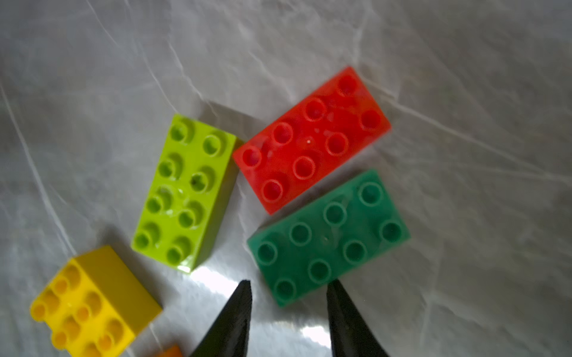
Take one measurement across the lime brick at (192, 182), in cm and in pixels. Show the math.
True span ≈ 6.3 cm
Opposite edges: (166, 265), (211, 126)
Span in pixels = √((211 - 166)² + (265 - 126)²) = 146 px
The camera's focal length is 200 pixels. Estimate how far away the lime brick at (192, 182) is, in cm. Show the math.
Distance from the camera = focal length · true span / span in pixels = 200 · 6.3 / 146 = 8.6 cm
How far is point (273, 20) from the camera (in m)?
0.108
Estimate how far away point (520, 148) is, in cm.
9.7
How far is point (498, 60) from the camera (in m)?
0.098
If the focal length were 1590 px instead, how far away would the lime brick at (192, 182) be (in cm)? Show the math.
Distance from the camera = focal length · true span / span in pixels = 1590 · 6.3 / 146 = 68.6 cm
